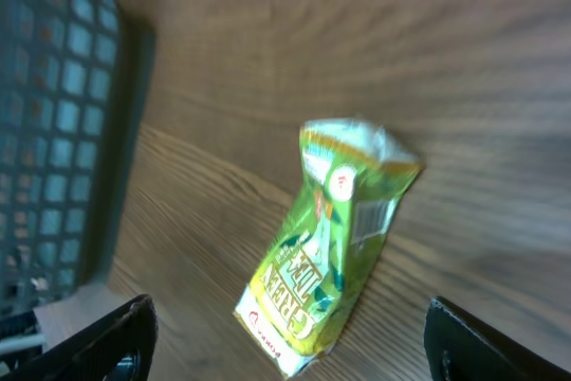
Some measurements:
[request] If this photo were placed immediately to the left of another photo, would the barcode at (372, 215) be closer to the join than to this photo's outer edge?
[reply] yes
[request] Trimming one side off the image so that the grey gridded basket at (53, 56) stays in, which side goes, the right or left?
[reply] right
